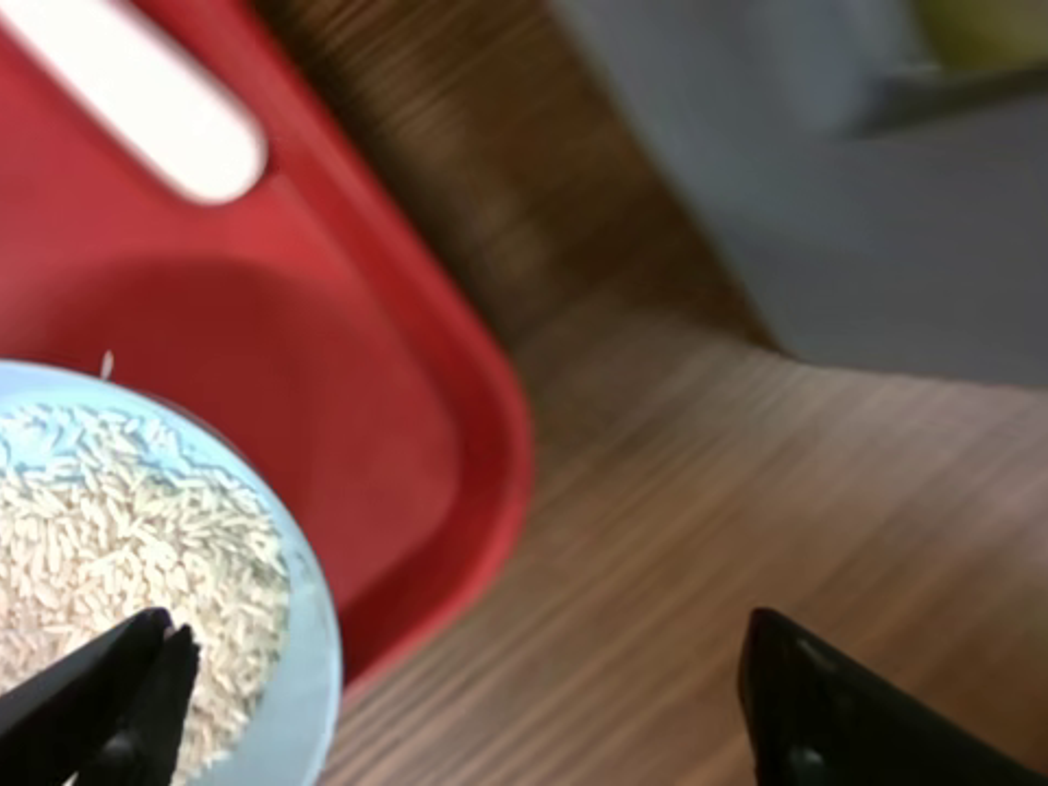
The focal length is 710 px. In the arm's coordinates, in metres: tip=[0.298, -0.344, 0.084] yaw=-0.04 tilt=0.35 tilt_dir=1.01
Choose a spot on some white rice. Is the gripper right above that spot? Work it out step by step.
White rice: pixel (73, 546)
Where the gripper would land: (400, 473)
Offset right in the picture ≈ -0.073 m
Offset up in the picture ≈ -0.009 m
Picture right, in the arm's axes = (cos(yaw), sin(yaw)) = (cos(-0.04), sin(-0.04)) = (0.999, -0.040)
Picture up, in the arm's axes = (-sin(yaw), cos(yaw)) = (0.040, 0.999)
Move = offset right * picture right + offset up * picture up = -0.073 * (0.999, -0.040) + (-0.009) * (0.040, 0.999) = (-0.073, -0.006) m
New position = tip + move = (0.298, -0.344) + (-0.073, -0.006) = (0.225, -0.350) m
Distance to move = sqrt((-0.073)^2 + (-0.006)^2) = 0.073 m
Lined up (within 0.02 m)? 0.073 >= 0.02, so no
